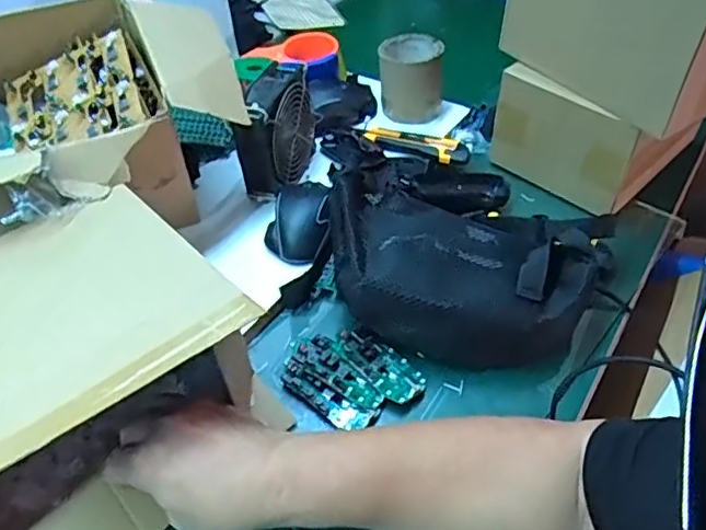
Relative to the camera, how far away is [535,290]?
54.2 centimetres

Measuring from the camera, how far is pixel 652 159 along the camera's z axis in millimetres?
619

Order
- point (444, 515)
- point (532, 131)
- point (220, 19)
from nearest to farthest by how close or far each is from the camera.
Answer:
point (444, 515) < point (532, 131) < point (220, 19)

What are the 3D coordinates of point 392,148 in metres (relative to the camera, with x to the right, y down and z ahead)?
(0.049, -0.145, 0.767)

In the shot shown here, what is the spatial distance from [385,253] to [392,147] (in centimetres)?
24.8

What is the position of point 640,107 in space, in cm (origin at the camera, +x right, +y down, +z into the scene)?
(35.9, -19.6, 75.2)

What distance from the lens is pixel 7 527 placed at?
46.1 centimetres

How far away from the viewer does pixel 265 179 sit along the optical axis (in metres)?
0.697

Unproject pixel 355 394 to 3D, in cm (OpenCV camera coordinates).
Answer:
(0.2, 11.2, 53.2)

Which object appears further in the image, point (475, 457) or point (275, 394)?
point (275, 394)

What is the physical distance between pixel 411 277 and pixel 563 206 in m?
0.253

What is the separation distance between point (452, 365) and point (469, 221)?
151 mm

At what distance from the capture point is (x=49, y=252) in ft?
1.647

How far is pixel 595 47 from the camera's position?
0.648 meters

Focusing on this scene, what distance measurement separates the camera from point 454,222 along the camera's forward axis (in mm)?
622

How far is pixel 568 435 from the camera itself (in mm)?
424

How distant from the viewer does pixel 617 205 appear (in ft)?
2.210

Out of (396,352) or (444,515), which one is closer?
(444,515)

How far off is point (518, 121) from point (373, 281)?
285mm

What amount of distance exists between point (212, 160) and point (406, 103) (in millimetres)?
267

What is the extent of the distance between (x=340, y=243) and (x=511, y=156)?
0.273 meters

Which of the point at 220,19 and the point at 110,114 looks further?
the point at 220,19

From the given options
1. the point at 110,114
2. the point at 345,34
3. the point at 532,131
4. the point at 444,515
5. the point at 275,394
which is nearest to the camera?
the point at 444,515
